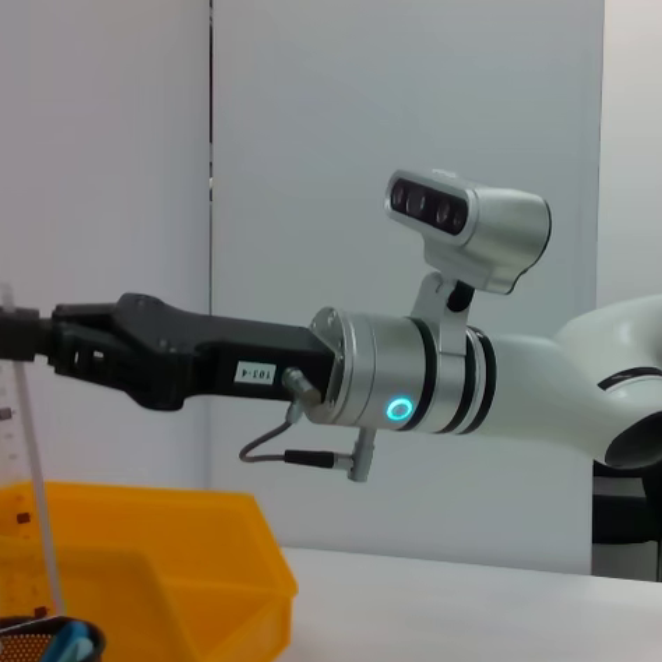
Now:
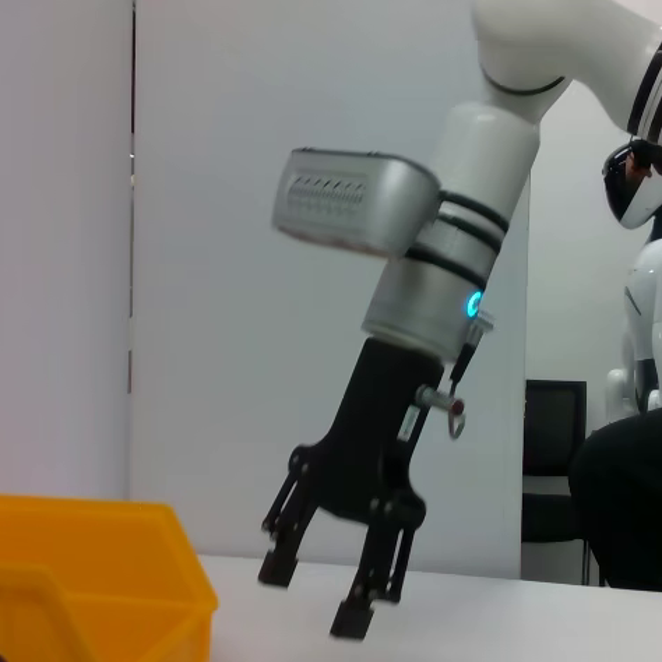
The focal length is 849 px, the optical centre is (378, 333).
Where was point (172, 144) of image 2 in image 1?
[248, 154]
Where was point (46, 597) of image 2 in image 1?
[143, 576]
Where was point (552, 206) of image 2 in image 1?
[623, 203]
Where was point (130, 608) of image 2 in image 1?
[216, 591]
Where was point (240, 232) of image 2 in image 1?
[313, 237]
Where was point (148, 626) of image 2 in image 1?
[233, 608]
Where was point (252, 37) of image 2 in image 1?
[322, 49]
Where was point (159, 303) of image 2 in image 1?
[237, 306]
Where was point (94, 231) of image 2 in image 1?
[176, 238]
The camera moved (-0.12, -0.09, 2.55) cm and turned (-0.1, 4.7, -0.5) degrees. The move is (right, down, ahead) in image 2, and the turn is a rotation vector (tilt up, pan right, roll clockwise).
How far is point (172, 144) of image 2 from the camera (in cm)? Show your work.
In image 1: (248, 154)
Lens distortion: small
With the camera's turn undone = (248, 154) rotated by (0.1, -4.7, 0.5) degrees = (177, 148)
Shift in x = 177 - 172 = 5 px, too small to triangulate
Depth: about 85.8 cm
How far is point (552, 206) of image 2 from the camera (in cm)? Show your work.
In image 1: (623, 203)
Lens distortion: small
With the camera's turn undone = (623, 203) rotated by (0.1, -4.7, 0.5) degrees = (550, 206)
Shift in x = 550 - 552 = -2 px, too small to triangulate
Depth: about 278.5 cm
